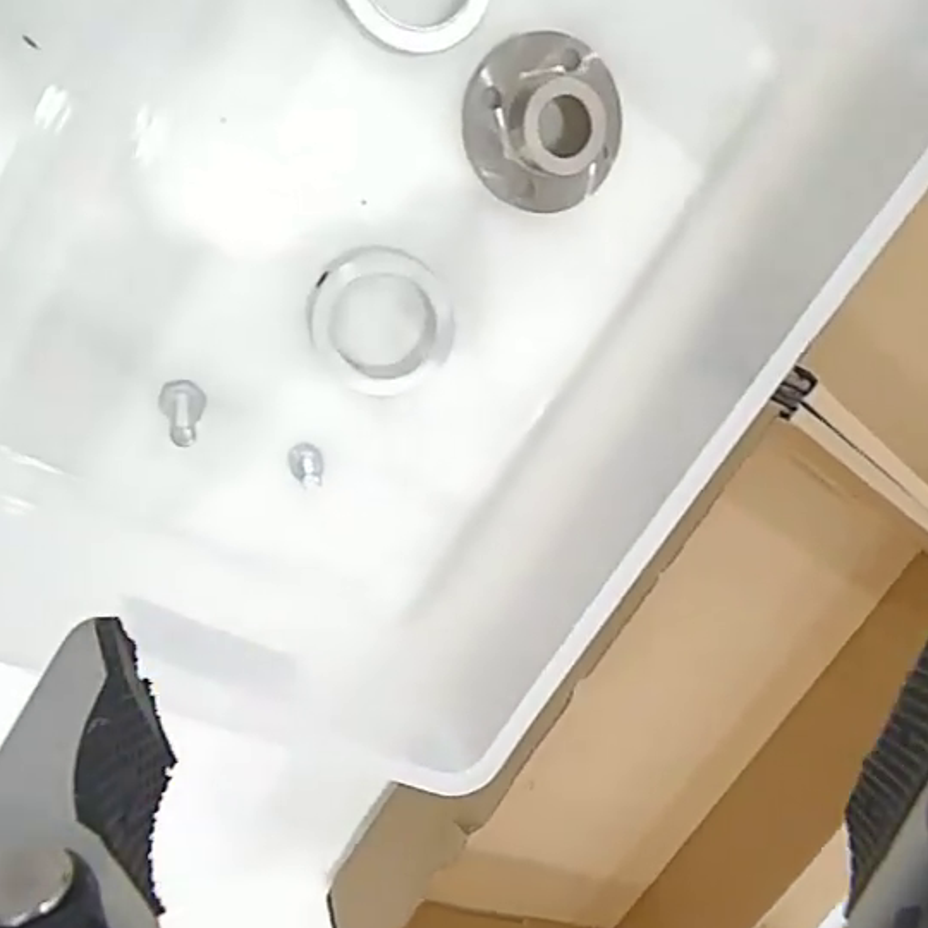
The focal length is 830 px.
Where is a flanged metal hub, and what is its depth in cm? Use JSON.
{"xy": [542, 122], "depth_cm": 26.4}
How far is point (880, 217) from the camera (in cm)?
24.5
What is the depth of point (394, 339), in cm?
30.1
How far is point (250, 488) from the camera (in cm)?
31.0
